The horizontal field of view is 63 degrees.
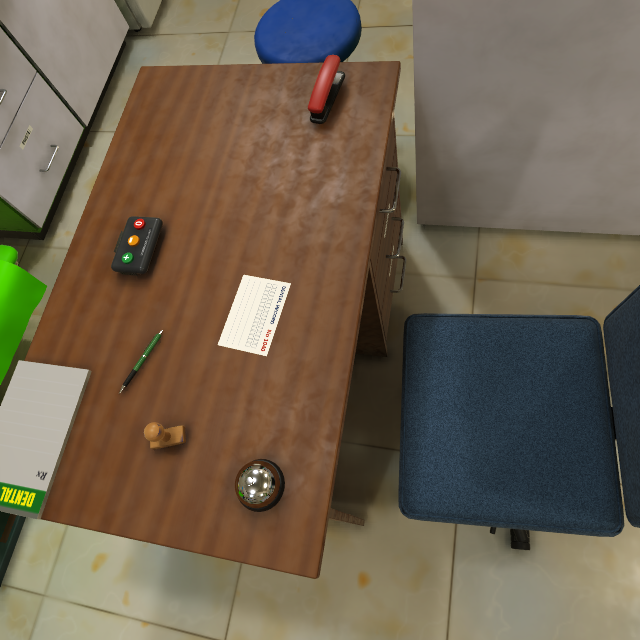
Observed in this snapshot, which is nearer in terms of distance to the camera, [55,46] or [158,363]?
[158,363]

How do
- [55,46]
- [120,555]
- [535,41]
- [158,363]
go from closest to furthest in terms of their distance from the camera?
[158,363], [535,41], [120,555], [55,46]

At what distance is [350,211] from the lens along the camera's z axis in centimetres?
103.1

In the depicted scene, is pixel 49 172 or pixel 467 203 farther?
pixel 49 172

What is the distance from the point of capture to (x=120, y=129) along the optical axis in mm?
1238

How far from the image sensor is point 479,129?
1.376 meters

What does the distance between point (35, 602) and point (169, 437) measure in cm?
114.7

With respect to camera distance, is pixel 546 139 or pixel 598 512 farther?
pixel 546 139

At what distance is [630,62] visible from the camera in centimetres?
112.1

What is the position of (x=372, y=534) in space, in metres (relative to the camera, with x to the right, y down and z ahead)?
(0.151, 0.619, 1.499)

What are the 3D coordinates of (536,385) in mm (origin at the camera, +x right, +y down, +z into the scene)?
(467, 141, 1120)

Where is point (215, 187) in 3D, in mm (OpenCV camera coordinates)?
(-225, -285, 1117)

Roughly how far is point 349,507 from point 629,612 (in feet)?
2.480

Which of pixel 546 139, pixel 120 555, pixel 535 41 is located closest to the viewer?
pixel 535 41

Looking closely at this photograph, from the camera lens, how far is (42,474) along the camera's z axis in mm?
923

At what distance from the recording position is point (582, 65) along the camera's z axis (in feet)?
3.766

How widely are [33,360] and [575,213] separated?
1.552 metres

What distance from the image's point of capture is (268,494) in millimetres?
814

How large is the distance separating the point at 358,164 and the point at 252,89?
34.9cm

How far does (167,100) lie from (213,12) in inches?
63.36

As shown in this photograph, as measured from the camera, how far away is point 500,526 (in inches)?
41.29

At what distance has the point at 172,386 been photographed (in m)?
0.954

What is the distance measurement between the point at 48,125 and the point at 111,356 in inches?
58.39
